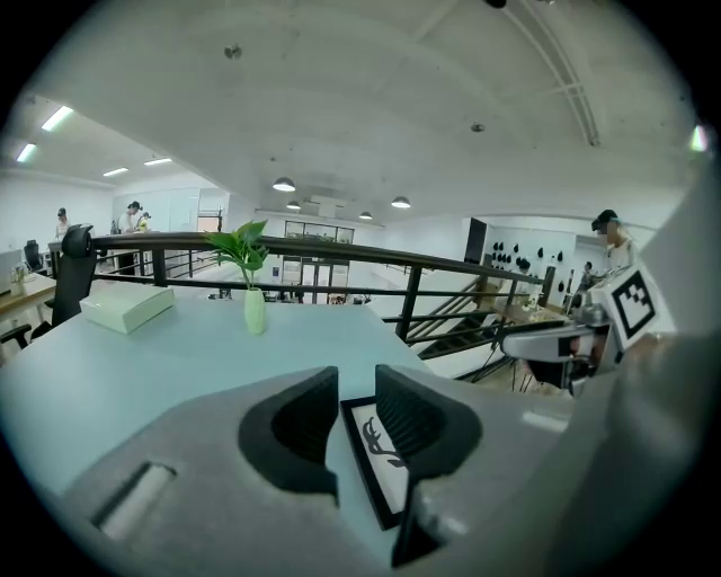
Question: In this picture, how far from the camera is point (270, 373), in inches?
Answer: Around 12.0 inches.

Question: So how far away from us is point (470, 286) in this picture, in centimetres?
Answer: That's 316.4 centimetres.

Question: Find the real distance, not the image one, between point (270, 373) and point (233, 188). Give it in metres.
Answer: My estimate is 5.012 metres.

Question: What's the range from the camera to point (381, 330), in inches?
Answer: Point (381, 330) sits about 22.3 inches away.

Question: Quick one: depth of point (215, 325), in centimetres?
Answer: Somewhere near 41.1 centimetres.

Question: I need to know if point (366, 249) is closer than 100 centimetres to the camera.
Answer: Yes.

